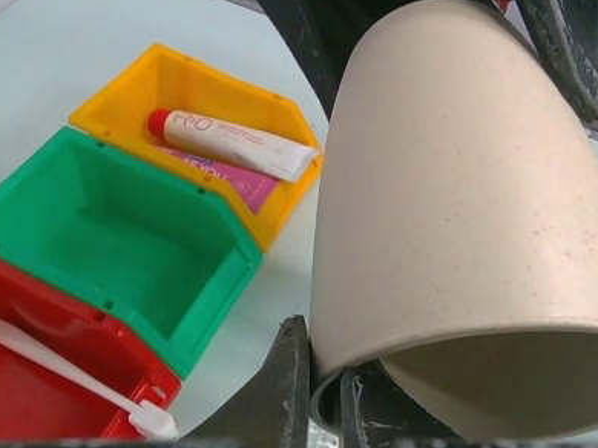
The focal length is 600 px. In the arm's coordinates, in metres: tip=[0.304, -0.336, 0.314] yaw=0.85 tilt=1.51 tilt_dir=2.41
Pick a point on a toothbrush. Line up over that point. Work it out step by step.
Toothbrush: pixel (146, 415)
Spot straight below the gripper: (325, 328)
Error right in the image ≈ -0.084 m
Error up in the image ≈ 0.066 m (as if seen from straight overhead; perspective puts the point's pixel below the landing spot)
Image right, in the arm's axes = (cos(yaw), sin(yaw)) = (cos(0.85), sin(0.85)) = (0.660, 0.751)
Image up, in the arm's axes = (-sin(yaw), cos(yaw)) = (-0.751, 0.660)
Move = error right · image right + error up · image up = -0.084 · (0.660, 0.751) + 0.066 · (-0.751, 0.660) = (-0.105, -0.020) m
Goal = tip + move = (0.304, -0.336) + (-0.105, -0.020) = (0.199, -0.356) m
Length of the move = √((-0.105)² + (-0.020)²) = 0.107 m
Lined up before the move (within 0.02 m)? 0.107 ≥ 0.02, so no
